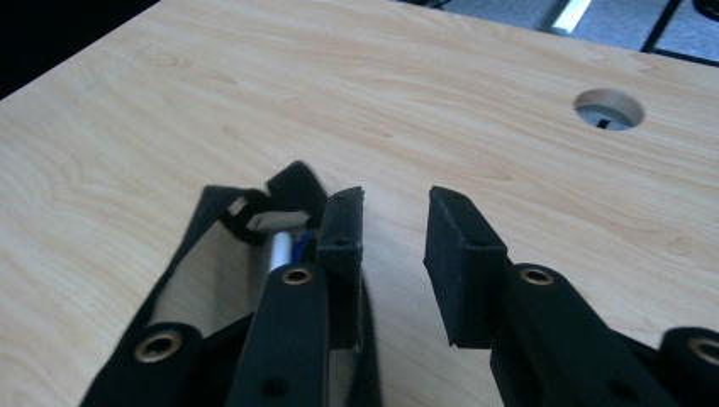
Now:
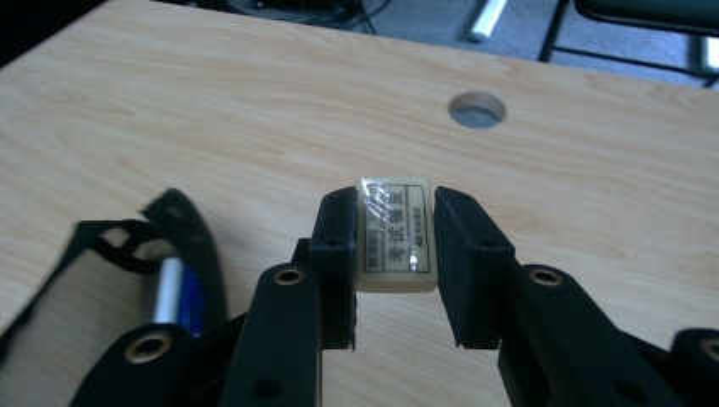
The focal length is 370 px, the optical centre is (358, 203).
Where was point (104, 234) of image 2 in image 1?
[230, 201]
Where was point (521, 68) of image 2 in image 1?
[663, 67]
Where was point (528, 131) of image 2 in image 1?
[672, 138]
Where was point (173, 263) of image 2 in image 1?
[283, 237]
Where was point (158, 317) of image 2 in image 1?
hidden
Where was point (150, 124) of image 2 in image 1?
[253, 94]
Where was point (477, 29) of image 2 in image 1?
[558, 24]
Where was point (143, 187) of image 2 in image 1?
[248, 157]
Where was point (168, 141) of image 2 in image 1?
[272, 113]
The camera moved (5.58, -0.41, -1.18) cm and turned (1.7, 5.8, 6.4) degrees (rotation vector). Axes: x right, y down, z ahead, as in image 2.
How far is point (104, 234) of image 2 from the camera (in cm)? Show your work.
Same point in image 1: (230, 201)
Lens distortion: small
Corrected for the turn = (230, 201) rotated by (-1.7, -5.8, -6.4) degrees = (188, 229)
Shift in x = 188 - 104 = 84 px
Pixels from centre = 188 - 358 = -170 px
Depth = (focal length × move right - pixels from centre × move ahead) / shift = (370 × 5.58 - (-170) × (-1.18)) / 84 = (2064.6 - 200.6) / 84 = 1864 / 84 = 22.2 cm
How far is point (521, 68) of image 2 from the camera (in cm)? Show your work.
Same point in image 1: (663, 67)
Lens distortion: small
Corrected for the turn = (663, 67) rotated by (-1.7, -5.8, -6.4) degrees = (587, 60)
Shift in x = 587 - 521 = 66 px
Pixels from centre = 587 - 358 = 229 px
Depth = (focal length × move right - pixels from centre × move ahead) / shift = (370 × 5.58 - 229 × (-1.18)) / 66 = (2064.6 - (-270.22)) / 66 = 2334.82 / 66 = 35.4 cm
